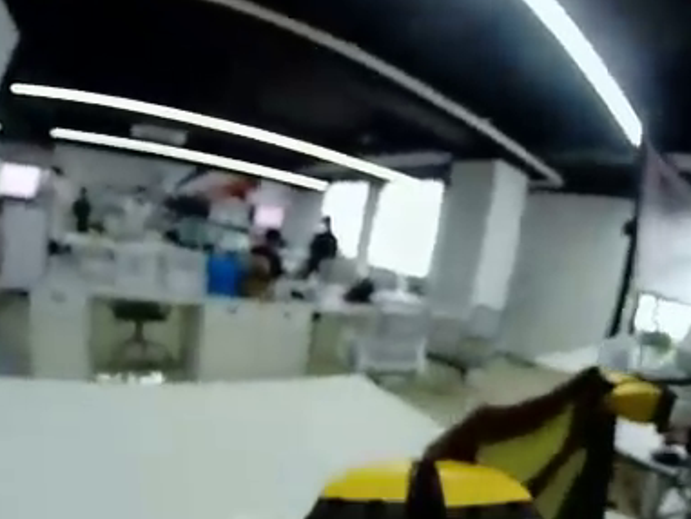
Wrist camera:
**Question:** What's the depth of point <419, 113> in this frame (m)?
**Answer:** 4.058m

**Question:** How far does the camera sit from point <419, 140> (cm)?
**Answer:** 484.1cm

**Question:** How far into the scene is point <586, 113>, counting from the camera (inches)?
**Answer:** 117.3in

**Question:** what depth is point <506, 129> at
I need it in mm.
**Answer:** 3850mm

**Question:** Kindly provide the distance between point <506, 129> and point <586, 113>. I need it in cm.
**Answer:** 99.8cm

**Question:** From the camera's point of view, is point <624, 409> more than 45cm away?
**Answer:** no

